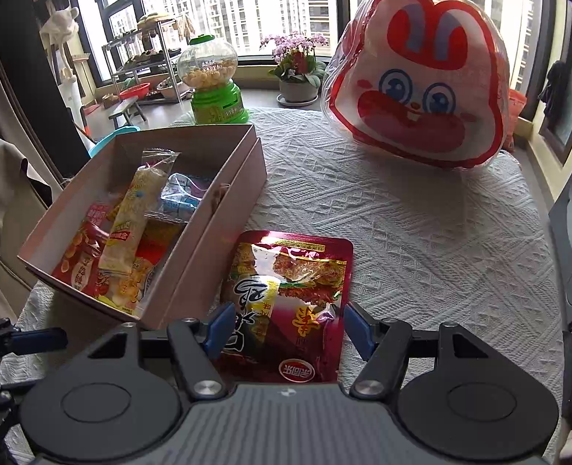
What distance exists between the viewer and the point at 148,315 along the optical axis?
13.1cm

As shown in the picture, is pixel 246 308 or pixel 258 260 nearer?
pixel 246 308

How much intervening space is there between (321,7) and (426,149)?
1.885 m

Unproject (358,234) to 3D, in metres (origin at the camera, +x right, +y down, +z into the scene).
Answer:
(0.062, 0.002, 0.232)

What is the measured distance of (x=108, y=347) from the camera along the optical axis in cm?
6.7

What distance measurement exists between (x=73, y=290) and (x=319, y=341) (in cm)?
17.0

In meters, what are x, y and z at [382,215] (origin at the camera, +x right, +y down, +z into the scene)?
(0.089, -0.016, 0.244)

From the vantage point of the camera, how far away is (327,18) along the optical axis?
148.4 cm

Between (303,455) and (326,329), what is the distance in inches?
5.49

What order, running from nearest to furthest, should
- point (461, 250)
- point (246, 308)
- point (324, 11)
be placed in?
point (246, 308), point (461, 250), point (324, 11)

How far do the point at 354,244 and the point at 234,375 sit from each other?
5.52 inches

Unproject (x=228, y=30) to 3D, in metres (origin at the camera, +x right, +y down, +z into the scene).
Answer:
(-0.490, -1.712, 1.832)

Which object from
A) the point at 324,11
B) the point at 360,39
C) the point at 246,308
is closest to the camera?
the point at 246,308

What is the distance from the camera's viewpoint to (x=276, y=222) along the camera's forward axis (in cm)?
25.0

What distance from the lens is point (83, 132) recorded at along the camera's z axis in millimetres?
1258

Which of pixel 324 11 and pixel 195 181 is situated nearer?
pixel 195 181

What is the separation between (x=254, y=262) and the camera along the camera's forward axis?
0.211 meters

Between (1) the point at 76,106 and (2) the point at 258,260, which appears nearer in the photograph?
(2) the point at 258,260

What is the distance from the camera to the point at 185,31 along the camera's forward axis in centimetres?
172.9

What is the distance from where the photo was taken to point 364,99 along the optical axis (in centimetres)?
26.5

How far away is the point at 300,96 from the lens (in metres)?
1.599

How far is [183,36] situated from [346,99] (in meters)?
2.302

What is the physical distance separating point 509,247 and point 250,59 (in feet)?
7.354
